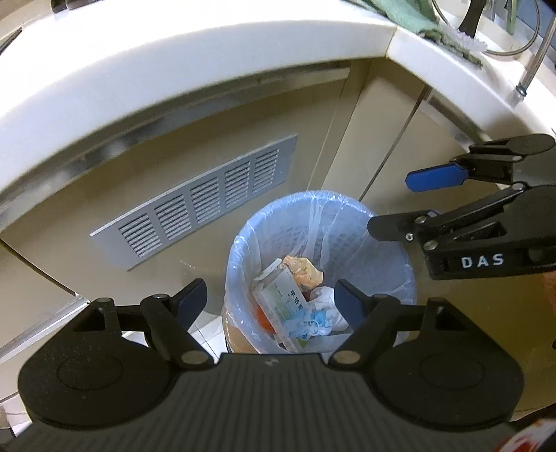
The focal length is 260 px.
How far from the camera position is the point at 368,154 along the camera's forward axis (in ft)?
1.080

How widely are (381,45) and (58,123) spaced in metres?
0.261

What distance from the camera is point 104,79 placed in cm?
8.8

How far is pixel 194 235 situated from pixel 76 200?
0.521 ft

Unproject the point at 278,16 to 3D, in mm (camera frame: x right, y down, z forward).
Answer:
(5, -125, 124)

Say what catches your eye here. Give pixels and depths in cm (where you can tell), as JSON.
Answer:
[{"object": "white counter", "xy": [174, 59], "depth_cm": 10.4}, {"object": "pale blue bin", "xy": [375, 243]}, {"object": "grey vent grille", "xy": [202, 202], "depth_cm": 25.6}, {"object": "orange crumpled wrapper", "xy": [302, 271], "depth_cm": 43.7}]

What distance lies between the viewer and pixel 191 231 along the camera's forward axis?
0.282m

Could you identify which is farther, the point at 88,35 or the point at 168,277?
the point at 168,277

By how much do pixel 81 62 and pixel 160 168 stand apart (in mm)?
113

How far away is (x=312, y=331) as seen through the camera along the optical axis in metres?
0.385

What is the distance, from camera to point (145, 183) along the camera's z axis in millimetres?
187

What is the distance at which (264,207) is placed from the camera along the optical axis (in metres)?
0.338

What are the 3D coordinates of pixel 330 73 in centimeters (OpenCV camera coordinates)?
(5.8, -14.3, 22.1)

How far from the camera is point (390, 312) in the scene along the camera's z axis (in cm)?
8.3

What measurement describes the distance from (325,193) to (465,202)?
19.4 centimetres

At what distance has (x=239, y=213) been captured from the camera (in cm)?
32.4

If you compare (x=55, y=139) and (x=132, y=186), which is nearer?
(x=55, y=139)

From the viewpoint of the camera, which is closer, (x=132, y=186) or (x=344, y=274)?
(x=132, y=186)
